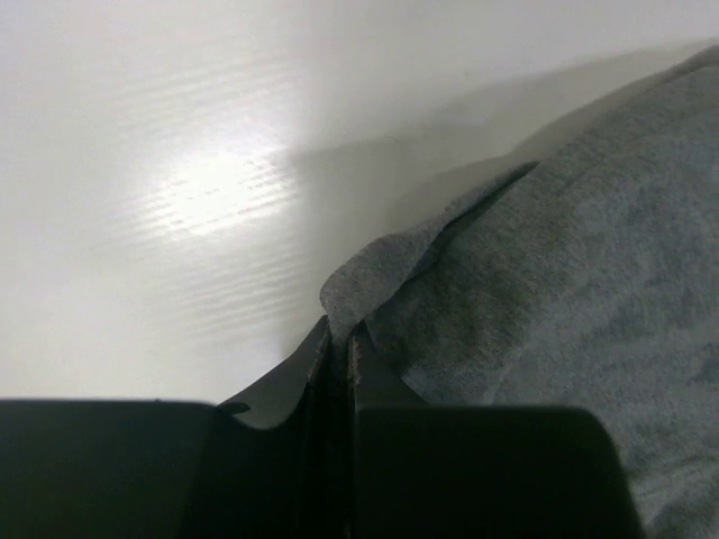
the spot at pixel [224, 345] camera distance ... 21 cm.
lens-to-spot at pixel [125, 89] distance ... 17 cm.
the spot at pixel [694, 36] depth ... 17 cm.
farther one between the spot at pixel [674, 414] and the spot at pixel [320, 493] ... The spot at pixel [674, 414].
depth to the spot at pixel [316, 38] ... 17 cm.
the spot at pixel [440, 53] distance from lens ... 17 cm.
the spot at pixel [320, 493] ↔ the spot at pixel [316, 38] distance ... 16 cm.
